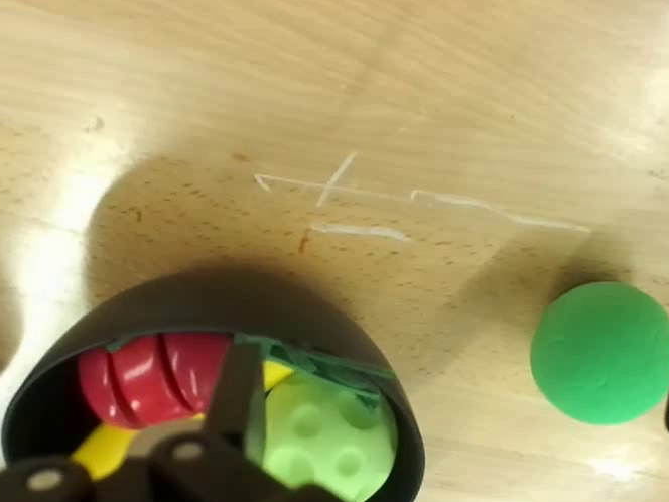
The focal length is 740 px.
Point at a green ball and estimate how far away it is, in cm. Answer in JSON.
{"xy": [603, 353], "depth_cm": 29.3}
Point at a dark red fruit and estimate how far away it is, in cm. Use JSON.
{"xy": [153, 376], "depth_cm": 26.3}
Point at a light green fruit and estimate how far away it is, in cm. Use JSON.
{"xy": [329, 437], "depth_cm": 30.5}
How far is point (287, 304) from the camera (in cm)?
28.0
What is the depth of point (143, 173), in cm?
28.4
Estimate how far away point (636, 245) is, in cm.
30.6
